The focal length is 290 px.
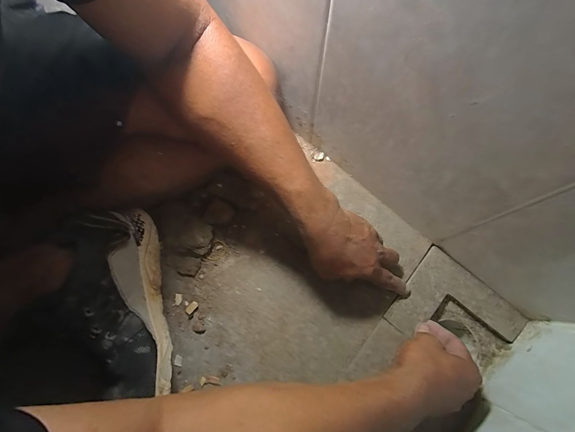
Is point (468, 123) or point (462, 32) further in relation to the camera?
point (468, 123)

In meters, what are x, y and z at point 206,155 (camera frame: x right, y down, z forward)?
(-0.100, -0.075, 0.358)

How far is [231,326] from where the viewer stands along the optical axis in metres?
0.41

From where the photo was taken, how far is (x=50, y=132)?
1.132 feet

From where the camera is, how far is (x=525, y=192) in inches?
10.20

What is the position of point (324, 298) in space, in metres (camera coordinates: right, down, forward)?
(0.053, 0.120, 0.416)

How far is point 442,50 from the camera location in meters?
0.22

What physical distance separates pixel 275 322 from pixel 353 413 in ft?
0.56

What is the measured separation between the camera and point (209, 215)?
1.402 ft

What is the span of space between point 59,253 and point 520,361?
1.922 ft

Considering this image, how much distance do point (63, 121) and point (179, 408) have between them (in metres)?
0.34

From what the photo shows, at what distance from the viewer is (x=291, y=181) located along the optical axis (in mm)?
301

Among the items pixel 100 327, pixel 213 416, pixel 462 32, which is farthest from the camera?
pixel 100 327

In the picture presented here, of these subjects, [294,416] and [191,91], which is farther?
[191,91]

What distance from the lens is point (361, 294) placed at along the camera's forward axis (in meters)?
0.42

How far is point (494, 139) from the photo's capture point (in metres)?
0.24

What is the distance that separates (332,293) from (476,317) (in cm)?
21.4

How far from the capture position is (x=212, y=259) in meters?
0.43

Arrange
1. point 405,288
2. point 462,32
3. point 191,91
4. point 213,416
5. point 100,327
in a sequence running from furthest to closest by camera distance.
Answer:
point 405,288
point 100,327
point 191,91
point 213,416
point 462,32

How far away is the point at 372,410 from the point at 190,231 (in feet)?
1.00

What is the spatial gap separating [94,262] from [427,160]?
1.293ft

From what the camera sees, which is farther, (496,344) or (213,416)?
(496,344)

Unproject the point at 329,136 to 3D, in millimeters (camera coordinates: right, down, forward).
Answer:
(62, -119, 429)
